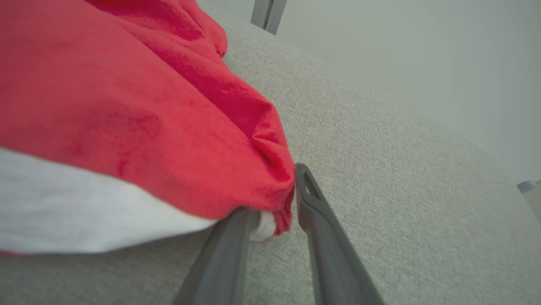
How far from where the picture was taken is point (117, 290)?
81 millimetres

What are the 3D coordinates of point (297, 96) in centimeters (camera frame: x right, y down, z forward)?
(2.6, -5.2, 19.7)

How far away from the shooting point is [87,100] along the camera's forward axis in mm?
61

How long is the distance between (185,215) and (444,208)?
0.21 m

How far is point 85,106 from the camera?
6.0 cm

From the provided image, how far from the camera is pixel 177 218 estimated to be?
65mm

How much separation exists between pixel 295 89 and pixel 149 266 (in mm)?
177

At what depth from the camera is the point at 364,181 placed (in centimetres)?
16.0

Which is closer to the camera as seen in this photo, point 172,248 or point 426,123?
point 172,248

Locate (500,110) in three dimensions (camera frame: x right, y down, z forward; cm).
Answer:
(61.0, -11.1, 52.2)

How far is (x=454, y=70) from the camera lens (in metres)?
0.50

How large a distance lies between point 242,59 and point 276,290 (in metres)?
0.19

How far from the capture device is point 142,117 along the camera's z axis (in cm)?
6.6

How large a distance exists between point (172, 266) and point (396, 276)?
0.13 meters

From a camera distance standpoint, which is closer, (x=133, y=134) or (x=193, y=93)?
(x=133, y=134)

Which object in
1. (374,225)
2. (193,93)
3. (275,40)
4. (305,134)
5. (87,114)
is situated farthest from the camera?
(275,40)

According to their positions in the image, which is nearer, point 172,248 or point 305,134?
point 172,248

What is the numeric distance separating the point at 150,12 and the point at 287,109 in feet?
0.37

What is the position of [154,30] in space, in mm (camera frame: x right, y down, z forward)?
(-65, -68, 115)

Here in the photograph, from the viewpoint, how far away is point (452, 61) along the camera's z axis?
48.8cm

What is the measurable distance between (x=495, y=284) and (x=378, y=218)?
0.11 m

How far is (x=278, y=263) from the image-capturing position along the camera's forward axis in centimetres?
10.6

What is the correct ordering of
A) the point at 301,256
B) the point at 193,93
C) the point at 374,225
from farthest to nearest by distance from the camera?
the point at 374,225, the point at 301,256, the point at 193,93
